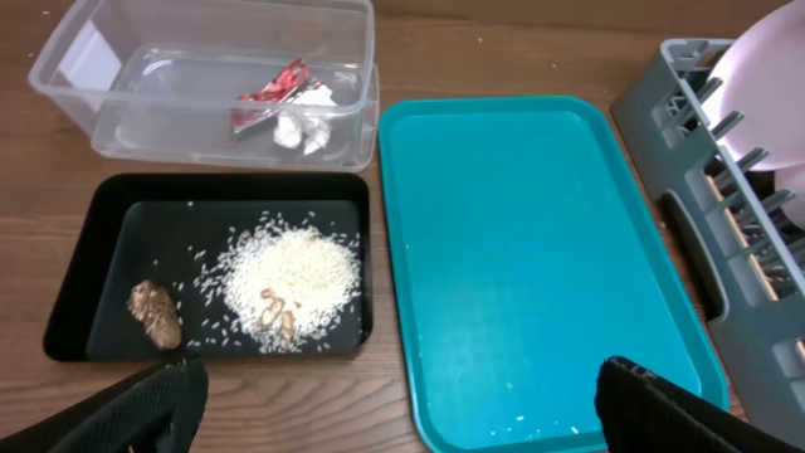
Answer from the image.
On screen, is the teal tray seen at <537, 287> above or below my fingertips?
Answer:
above
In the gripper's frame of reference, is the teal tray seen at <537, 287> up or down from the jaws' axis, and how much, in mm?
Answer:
down by 176 millimetres
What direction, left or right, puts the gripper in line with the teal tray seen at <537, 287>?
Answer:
right
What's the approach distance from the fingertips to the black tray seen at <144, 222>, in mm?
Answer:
about 312 millimetres
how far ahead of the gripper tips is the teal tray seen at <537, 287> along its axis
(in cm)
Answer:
about 29.1 centimetres
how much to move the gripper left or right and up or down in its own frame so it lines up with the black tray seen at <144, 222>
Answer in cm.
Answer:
left by 27.2 centimetres, then down by 10.9 centimetres
